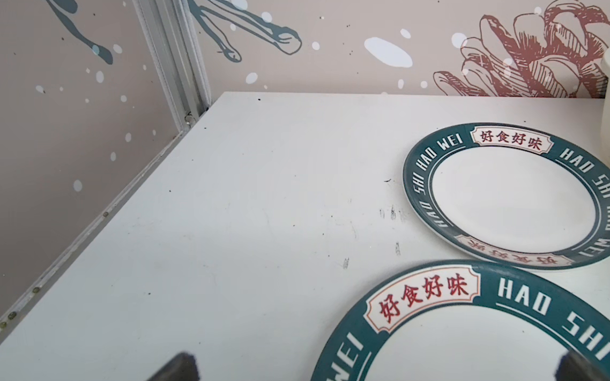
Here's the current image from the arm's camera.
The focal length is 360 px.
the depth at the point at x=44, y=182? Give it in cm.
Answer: 36.5 centimeters
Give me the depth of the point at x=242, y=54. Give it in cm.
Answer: 49.4 centimeters
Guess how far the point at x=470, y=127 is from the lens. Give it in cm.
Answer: 34.5 centimeters
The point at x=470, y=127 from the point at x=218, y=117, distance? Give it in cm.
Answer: 29.4 centimeters
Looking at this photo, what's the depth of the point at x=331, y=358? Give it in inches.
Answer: 7.9 inches
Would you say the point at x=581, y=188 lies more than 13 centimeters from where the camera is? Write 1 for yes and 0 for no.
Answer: 1
